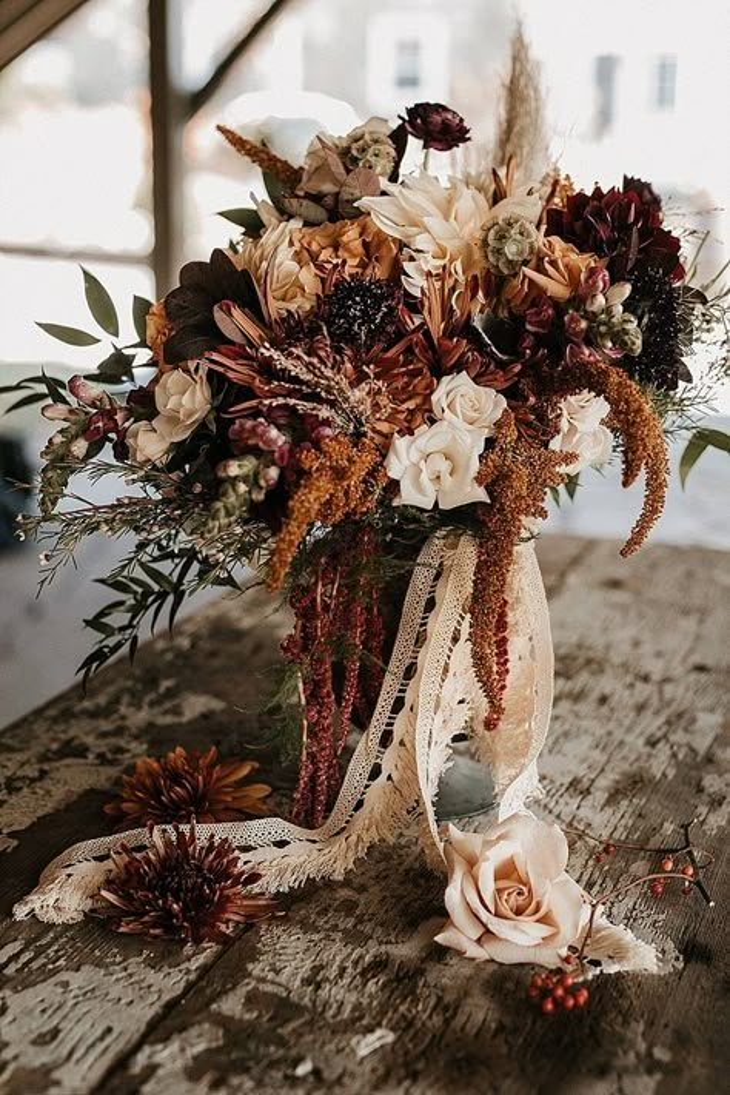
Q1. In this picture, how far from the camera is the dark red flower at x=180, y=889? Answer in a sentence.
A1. The distance between the lens and the dark red flower at x=180, y=889 is 42.9 inches.

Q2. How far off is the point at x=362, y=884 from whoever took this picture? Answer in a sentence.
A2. Measured from the camera, the point at x=362, y=884 is 44.9 inches away.

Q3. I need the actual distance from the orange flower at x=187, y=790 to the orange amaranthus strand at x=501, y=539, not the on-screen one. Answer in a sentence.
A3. As the crow flies, the orange flower at x=187, y=790 to the orange amaranthus strand at x=501, y=539 is 11.2 inches.

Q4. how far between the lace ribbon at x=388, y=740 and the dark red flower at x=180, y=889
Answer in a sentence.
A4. Taking depth into account, the lace ribbon at x=388, y=740 and the dark red flower at x=180, y=889 are 7.4 inches apart.

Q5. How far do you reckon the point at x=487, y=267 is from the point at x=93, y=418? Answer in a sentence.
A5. The point at x=487, y=267 and the point at x=93, y=418 are 10.3 inches apart.

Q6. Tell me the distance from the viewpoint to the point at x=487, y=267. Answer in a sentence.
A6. The range from the camera to the point at x=487, y=267 is 43.9 inches.

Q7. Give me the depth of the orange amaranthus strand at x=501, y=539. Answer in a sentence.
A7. The distance between the camera and the orange amaranthus strand at x=501, y=539 comes out to 43.0 inches.

